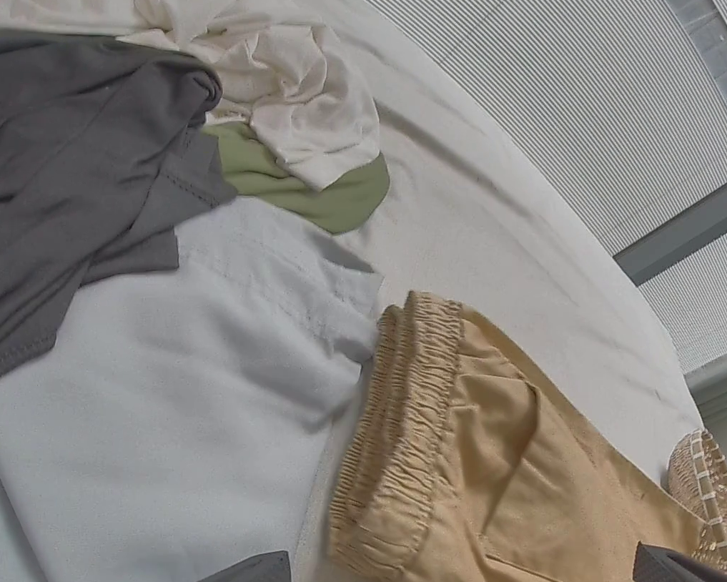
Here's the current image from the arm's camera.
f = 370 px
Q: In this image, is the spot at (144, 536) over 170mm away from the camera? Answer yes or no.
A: no
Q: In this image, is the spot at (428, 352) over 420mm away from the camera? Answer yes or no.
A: no
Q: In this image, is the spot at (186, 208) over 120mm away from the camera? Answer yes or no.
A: yes
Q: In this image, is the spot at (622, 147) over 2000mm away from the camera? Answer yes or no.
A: no
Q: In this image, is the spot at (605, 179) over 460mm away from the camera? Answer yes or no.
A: yes
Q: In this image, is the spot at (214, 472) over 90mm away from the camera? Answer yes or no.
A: yes
